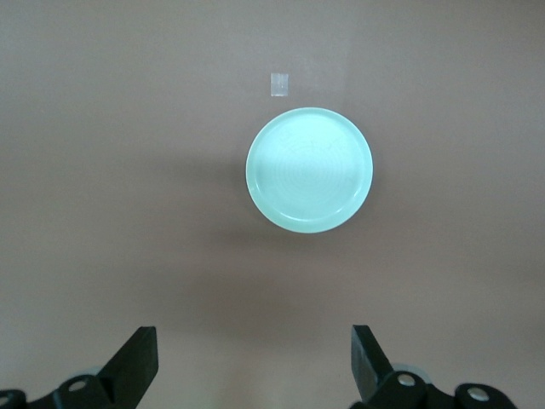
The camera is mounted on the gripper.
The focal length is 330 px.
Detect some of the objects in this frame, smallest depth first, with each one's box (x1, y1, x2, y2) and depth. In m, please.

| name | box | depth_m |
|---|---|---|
| white tape piece | [271, 73, 289, 96] | 0.462 |
| light turquoise plate | [246, 107, 373, 233] | 0.496 |

